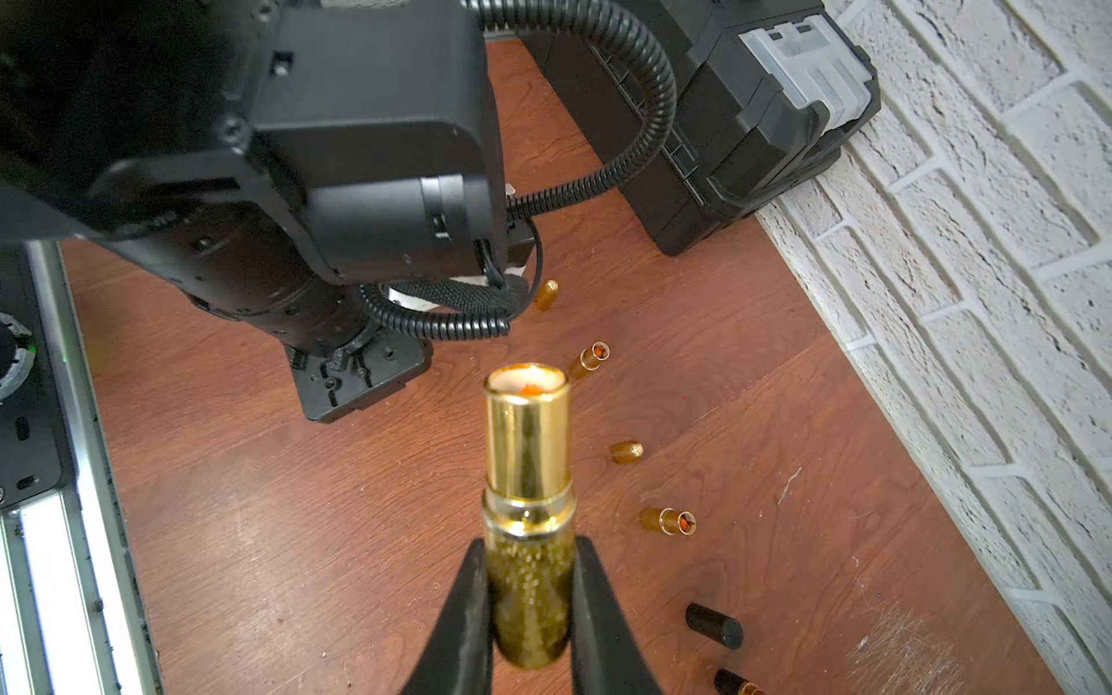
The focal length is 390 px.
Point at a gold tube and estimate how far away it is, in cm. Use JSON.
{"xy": [519, 544], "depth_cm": 6.8}
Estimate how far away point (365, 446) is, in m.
0.322
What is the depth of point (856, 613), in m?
0.387
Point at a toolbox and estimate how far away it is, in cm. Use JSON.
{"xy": [778, 90], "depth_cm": 31.7}
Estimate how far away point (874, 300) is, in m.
0.476
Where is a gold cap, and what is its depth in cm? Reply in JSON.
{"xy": [511, 457], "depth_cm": 6.7}
